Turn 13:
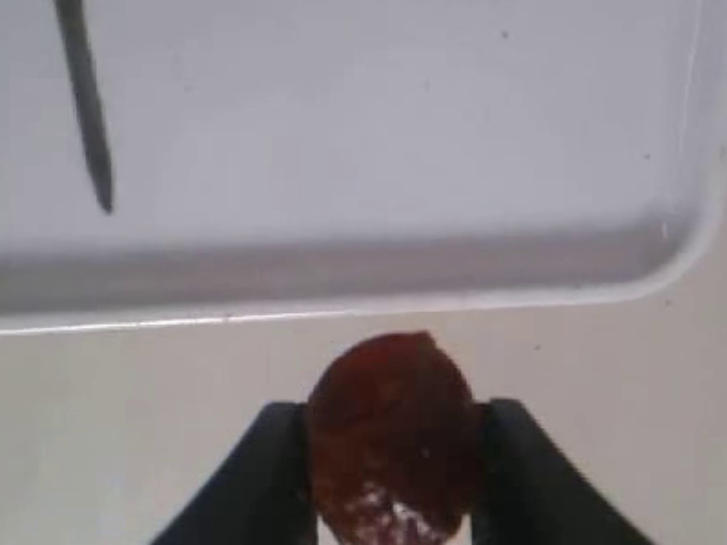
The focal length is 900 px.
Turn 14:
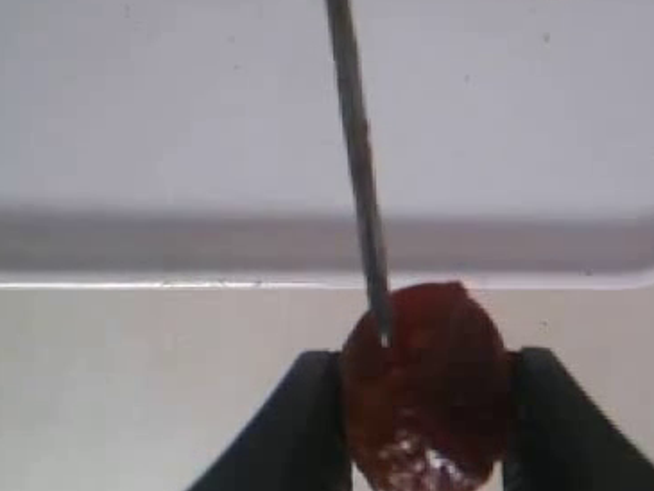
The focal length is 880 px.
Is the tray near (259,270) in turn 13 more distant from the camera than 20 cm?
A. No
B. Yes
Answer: B. Yes
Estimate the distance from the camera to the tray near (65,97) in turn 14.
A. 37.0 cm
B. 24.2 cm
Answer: B. 24.2 cm
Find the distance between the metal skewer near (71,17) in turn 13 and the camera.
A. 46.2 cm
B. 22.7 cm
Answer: B. 22.7 cm
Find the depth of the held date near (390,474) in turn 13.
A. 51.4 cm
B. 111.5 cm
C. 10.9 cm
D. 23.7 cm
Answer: C. 10.9 cm
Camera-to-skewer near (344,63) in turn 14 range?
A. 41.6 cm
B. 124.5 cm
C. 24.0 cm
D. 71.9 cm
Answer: C. 24.0 cm
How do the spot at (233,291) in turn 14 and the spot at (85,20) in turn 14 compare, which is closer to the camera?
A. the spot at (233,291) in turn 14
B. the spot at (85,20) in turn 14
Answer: B. the spot at (85,20) in turn 14
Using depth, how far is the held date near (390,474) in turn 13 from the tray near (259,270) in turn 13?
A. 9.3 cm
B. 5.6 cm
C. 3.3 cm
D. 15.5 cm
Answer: D. 15.5 cm
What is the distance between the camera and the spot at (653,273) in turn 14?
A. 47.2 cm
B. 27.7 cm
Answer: B. 27.7 cm
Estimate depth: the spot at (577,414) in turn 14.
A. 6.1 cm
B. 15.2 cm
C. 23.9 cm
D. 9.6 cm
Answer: D. 9.6 cm
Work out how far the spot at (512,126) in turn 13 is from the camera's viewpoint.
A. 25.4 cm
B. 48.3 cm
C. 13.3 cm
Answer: A. 25.4 cm
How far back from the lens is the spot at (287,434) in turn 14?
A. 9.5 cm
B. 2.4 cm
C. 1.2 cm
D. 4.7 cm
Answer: A. 9.5 cm
